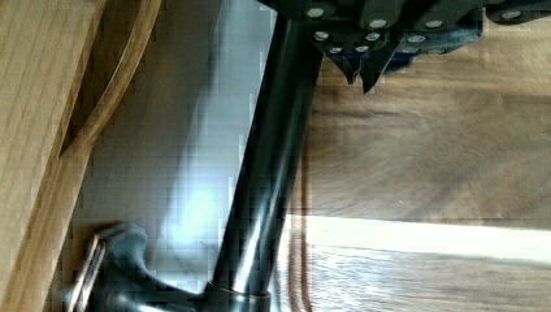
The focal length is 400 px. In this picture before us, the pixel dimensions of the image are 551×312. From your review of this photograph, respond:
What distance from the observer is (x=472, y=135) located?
0.222 m

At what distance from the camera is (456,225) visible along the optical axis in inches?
8.45

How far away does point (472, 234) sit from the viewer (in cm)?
21.4

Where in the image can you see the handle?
(265, 174)

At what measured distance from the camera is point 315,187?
0.216 m

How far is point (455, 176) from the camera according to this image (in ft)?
0.717

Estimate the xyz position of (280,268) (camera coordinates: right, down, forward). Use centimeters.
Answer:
(-0.1, 6.1, 21.1)

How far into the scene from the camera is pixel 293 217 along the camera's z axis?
0.214 metres

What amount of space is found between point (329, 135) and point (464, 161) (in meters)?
0.075

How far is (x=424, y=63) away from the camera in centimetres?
22.8

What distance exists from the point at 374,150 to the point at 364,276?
6.7 cm

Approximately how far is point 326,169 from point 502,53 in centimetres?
12.1

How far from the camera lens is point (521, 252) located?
0.213 m

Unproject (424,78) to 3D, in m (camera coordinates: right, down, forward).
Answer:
(0.080, -0.041, 0.227)

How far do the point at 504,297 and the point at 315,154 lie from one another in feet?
0.407
